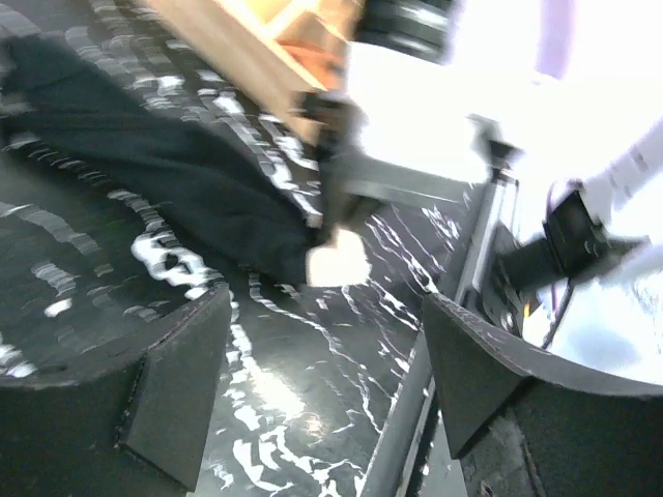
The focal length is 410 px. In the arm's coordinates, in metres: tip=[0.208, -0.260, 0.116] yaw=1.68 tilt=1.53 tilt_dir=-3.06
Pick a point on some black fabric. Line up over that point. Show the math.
Black fabric: at (205, 186)
Spot straight below the gripper: (208, 384)
Offset right in the picture ≈ -0.035 m
Offset up in the picture ≈ 0.113 m
Picture right, in the arm's axes = (cos(yaw), sin(yaw)) = (cos(1.68), sin(1.68)) = (-0.109, 0.994)
Picture up, in the arm's axes = (-sin(yaw), cos(yaw)) = (-0.994, -0.109)
Move = offset right · picture right + offset up · picture up = -0.035 · (-0.109, 0.994) + 0.113 · (-0.994, -0.109) = (-0.109, -0.047) m
New position = tip + move = (0.208, -0.260) + (-0.109, -0.047) = (0.099, -0.307) m
Distance to move = √((-0.109)² + (-0.047)²) = 0.119 m
Lined up to begin with (within 0.02 m)? 0.119 ≥ 0.02, so no
